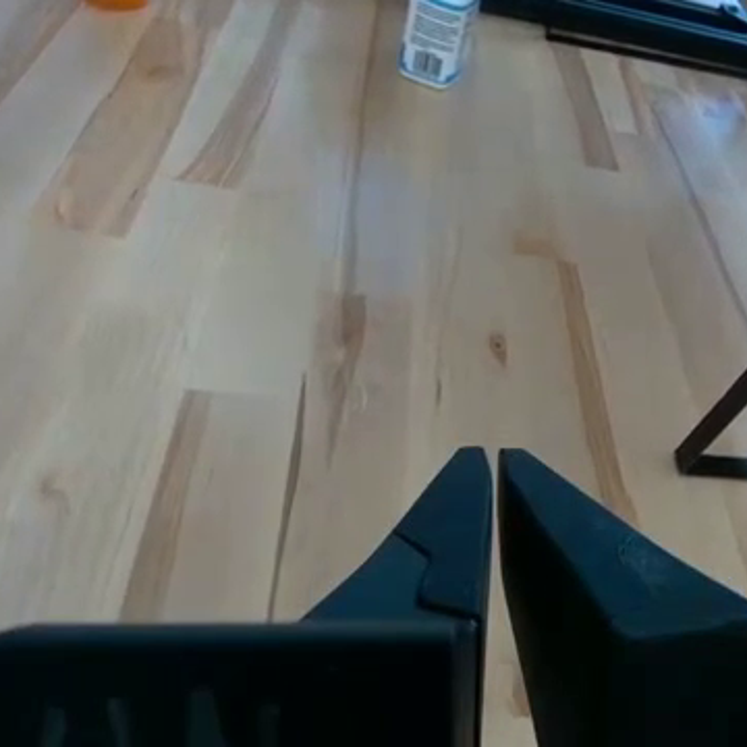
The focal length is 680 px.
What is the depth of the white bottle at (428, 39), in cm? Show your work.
Real span ≈ 4.1 cm
Endpoints: (405, 35), (469, 46)
Span in pixels = √((469 - 405)² + (46 - 35)²) = 65 px
Depth = focal length · real span / span in pixels = 680 · 4.1 / 65 = 42.9 cm
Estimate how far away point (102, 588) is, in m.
0.208
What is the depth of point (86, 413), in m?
0.244
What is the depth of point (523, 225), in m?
0.370
